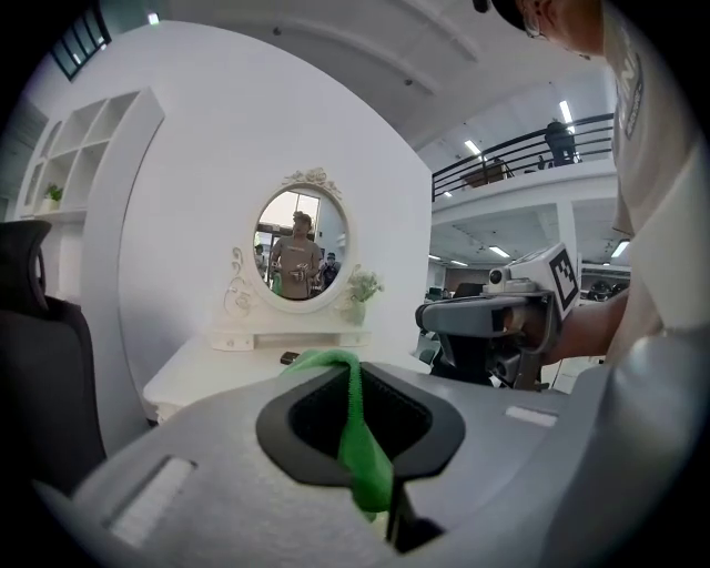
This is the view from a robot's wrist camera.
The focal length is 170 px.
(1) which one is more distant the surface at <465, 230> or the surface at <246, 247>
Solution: The surface at <465, 230>.
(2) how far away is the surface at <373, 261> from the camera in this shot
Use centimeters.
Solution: ~100.4cm.
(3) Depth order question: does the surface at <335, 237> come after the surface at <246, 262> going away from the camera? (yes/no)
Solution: Yes.
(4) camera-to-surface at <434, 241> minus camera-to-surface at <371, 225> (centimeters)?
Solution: ~357.1cm.
